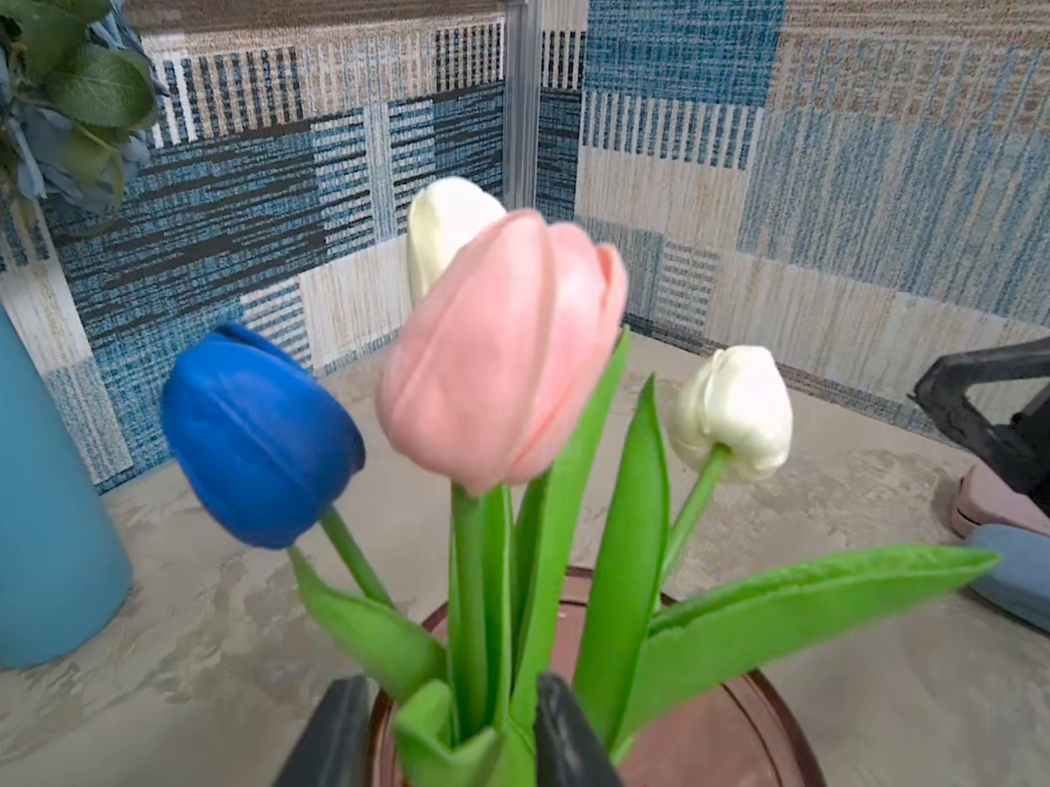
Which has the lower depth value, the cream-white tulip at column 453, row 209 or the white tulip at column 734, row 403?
Closer: the cream-white tulip
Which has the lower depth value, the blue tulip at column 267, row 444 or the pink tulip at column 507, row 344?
Closer: the pink tulip
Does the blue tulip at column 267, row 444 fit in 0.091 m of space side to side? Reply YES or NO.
YES
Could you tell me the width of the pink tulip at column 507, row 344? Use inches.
About 1.1 in.
